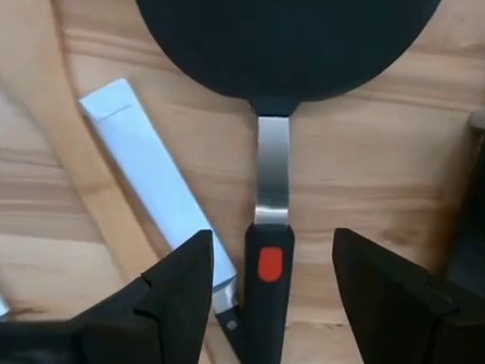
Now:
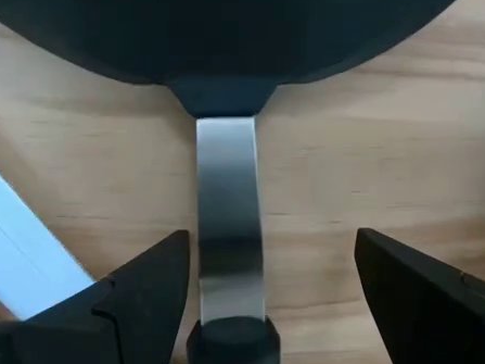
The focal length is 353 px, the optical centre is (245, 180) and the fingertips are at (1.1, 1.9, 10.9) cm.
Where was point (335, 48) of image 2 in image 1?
[332, 83]
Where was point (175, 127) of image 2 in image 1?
[247, 120]
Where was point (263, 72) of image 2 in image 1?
[292, 95]
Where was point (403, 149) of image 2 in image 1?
[369, 140]
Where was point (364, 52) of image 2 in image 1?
[346, 86]
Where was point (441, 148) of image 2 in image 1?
[390, 141]
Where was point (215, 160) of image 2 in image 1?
[267, 141]
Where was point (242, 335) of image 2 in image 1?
[275, 230]
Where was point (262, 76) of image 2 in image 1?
[292, 97]
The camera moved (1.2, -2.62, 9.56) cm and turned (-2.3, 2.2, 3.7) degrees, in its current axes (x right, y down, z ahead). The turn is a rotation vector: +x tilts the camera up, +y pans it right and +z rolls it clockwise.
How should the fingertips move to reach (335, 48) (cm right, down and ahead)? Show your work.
Same point in image 1: (332, 83)
Lens distortion: small
With the camera's turn undone = (332, 83) rotated by (2.3, -2.2, -3.7) degrees = (312, 63)
Disparity in x = 312 - 335 = -23 px
Pixels from centre = 312 - 245 = 67 px
Depth = (focal length * move right - pixels from centre * move ahead) / disparity = (353 * 1.2 - 67 * 9.56) / (-23) = (423.6 - 640.52) / (-23) = -216.92 / (-23) = 9.4 cm
Right of the camera = (x - centre x) * depth / focal length = (335 - 245) * 9.4 / 353 = 2.4 cm
Down from the camera = (y - centre y) * depth / focal length = (48 - 180) * 9.4 / 353 = -3.5 cm
From the fingertips = (right, down, depth) - fingertips = (2.4, -3.5, 9.4) - (1.1, 1.9, 10.9) = (1.3, -5.4, -1.5) cm
Between the fingers? no
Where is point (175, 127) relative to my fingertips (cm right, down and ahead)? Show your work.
Same point in image 1: (247, 120)
Lens distortion: small
With the camera's turn undone = (247, 120) rotated by (2.3, -2.2, -3.7) degrees = (229, 106)
Disparity in x = 229 - 175 = 54 px
Pixels from centre = 229 - 245 = -16 px
Depth = (focal length * move right - pixels from centre * move ahead) / disparity = (353 * 1.2 - (-16) * 9.56) / 54 = (423.6 - (-152.96)) / 54 = 576.56 / 54 = 10.7 cm
Right of the camera = (x - centre x) * depth / focal length = (175 - 245) * 10.7 / 353 = -2.1 cm
Down from the camera = (y - centre y) * depth / focal length = (127 - 180) * 10.7 / 353 = -1.6 cm
From the fingertips = (right, down, depth) - fingertips = (-2.1, -1.6, 10.7) - (1.1, 1.9, 10.9) = (-3.2, -3.5, -0.2) cm
Between the fingers? no
